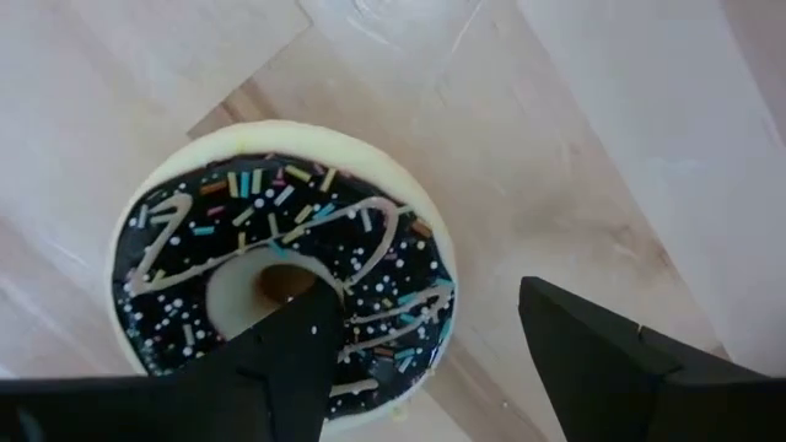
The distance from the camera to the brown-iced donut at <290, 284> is 4.0 inches.
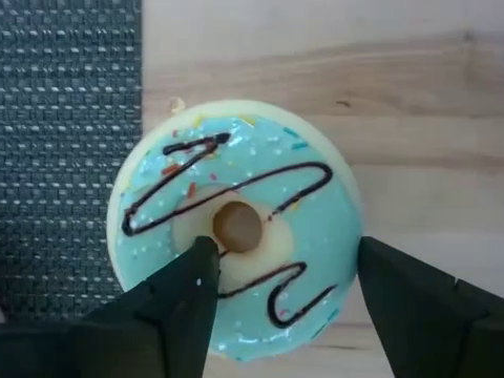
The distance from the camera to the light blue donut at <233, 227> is 4.2 inches.
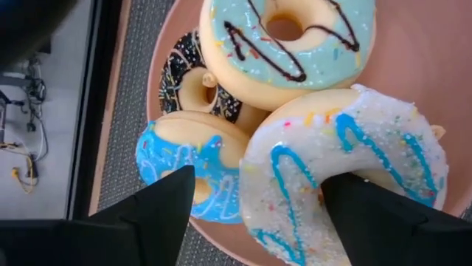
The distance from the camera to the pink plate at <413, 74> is 4.3 inches.
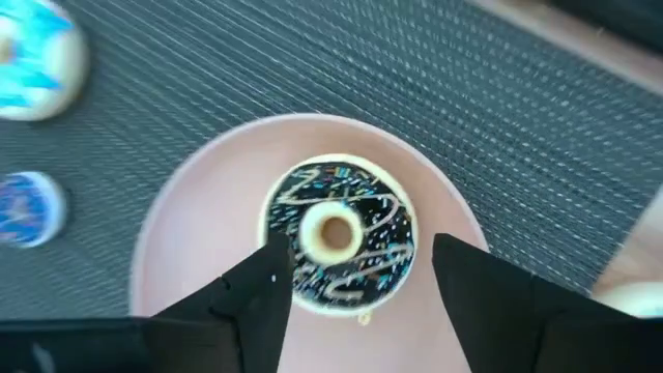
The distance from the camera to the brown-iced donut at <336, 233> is 6.4 inches.
